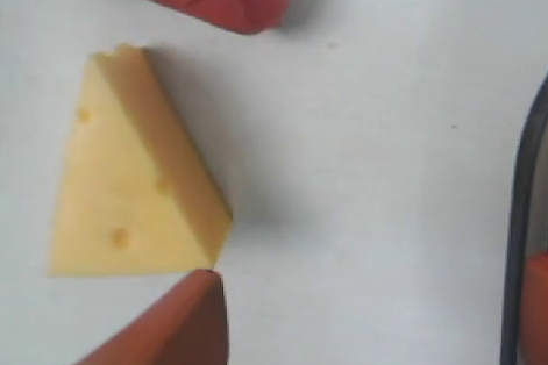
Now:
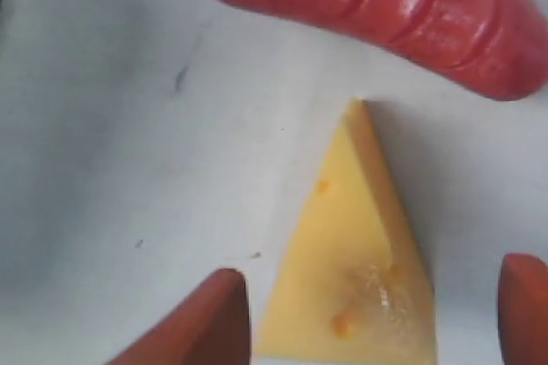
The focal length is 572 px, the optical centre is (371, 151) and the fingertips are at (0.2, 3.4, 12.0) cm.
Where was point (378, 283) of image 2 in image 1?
[147, 196]
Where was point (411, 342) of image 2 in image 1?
[183, 244]
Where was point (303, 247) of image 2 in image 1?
[74, 172]
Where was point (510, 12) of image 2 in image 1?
out of view
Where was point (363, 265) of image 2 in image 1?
[131, 183]
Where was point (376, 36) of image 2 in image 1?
out of view
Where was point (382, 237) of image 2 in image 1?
[144, 156]
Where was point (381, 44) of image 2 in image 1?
out of view
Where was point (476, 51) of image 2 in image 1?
out of view
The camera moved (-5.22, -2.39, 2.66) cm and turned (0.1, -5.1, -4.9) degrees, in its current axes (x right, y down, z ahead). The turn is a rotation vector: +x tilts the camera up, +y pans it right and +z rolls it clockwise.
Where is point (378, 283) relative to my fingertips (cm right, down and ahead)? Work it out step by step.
In image 1: (147, 196)
Lens distortion: small
With the camera's turn undone = (147, 196) rotated by (-0.1, 5.1, 4.9) degrees = (201, 179)
Disparity in x = 201 - 378 = -177 px
Pixels from centre = 201 - 371 = -170 px
Depth = (focal length · move right - pixels from centre · move ahead) / disparity = (572 · (-5.22) - (-170) · 2.66) / (-177) = (-2985.84 - (-452.2)) / (-177) = -2533.64 / (-177) = 14.3 cm
Right of the camera = (x - centre x) · depth / focal length = (378 - 371) · 14.3 / 572 = 0.2 cm
Down from the camera = (y - centre y) · depth / focal length = (283 - 151) · 14.3 / 572 = 3.3 cm
Offset = (right, down, depth) - fingertips = (0.2, 3.3, 14.3) - (0.2, 3.4, 12.0) = (0.0, -0.1, 2.3) cm
Between the fingers? no
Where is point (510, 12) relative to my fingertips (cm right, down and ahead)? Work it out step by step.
In image 1: out of view, so can't triangulate
Depth ≈ 13.1 cm
Right of the camera = (x - centre x) · depth / focal length = (510 - 371) · 13.1 / 572 = 3.2 cm
Down from the camera = (y - centre y) · depth / focal length = (12 - 151) · 13.1 / 572 = -3.2 cm
Offset = (right, down, depth) - fingertips = (3.2, -3.2, 13.1) - (0.2, 3.4, 12.0) = (3.0, -6.6, 1.1) cm
Between the fingers? no
